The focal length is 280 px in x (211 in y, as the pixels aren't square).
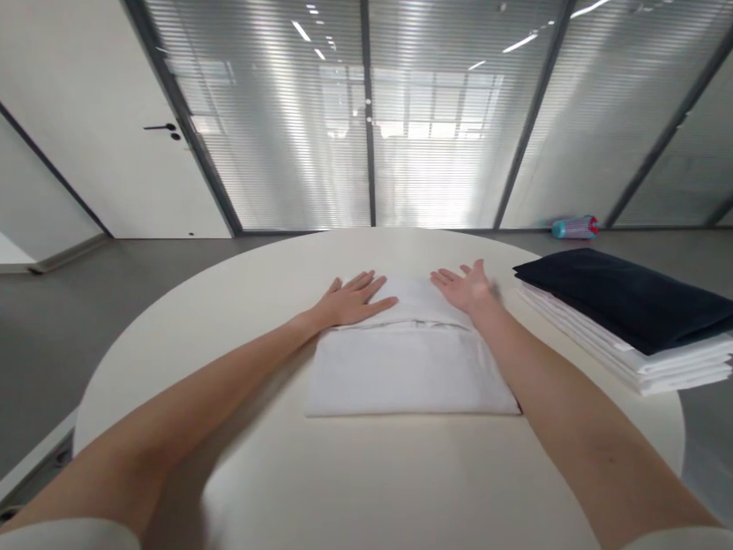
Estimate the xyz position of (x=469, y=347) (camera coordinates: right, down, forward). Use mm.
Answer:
(139, 128, 363)

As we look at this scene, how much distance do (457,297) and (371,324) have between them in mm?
153

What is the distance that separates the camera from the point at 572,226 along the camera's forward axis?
2120mm

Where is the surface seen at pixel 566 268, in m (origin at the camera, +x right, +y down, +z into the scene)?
(0.297, -0.012, 0.378)

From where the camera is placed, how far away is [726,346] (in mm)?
294

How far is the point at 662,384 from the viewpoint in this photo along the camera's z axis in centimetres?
29.7

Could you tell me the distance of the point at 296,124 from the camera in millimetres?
3528

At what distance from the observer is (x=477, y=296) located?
416 mm

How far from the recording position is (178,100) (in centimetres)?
165.8

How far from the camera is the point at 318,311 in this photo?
41.8cm

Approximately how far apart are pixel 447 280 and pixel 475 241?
0.275 metres

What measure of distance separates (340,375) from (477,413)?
0.524ft

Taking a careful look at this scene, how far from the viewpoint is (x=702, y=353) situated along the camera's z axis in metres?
0.294

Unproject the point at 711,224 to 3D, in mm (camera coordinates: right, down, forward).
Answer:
(3842, -731, 2615)

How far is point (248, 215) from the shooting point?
4.272 meters
